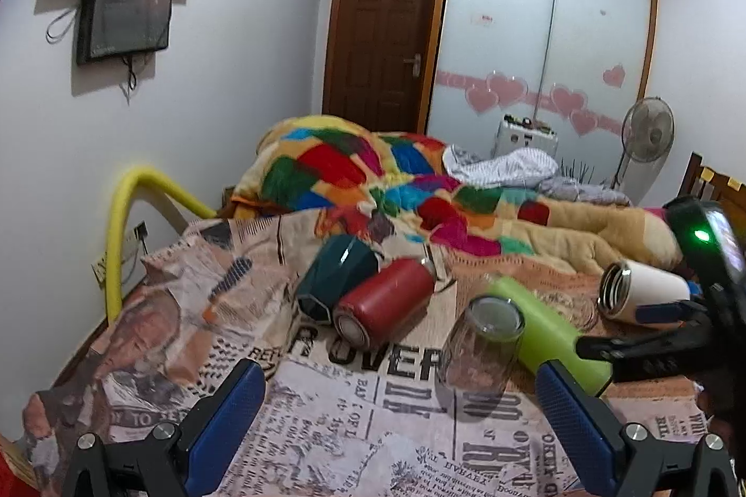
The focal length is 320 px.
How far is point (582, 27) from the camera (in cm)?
143.0
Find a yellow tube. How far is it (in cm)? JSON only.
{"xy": [149, 177], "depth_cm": 92.2}
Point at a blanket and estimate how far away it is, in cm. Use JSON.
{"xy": [327, 163], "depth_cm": 72.7}
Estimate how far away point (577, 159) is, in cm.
194.4
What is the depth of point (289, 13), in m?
1.629
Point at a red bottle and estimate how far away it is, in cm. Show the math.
Position in the image: (377, 308)
Edge pixels: (369, 278), (405, 323)
Apparent span = sqrt((405 - 369)^2 + (323 - 278)^2) = 58 px
True span: about 5.7 cm
Distance = focal length * true span / apparent span = 320 * 5.7 / 58 = 31.4 cm
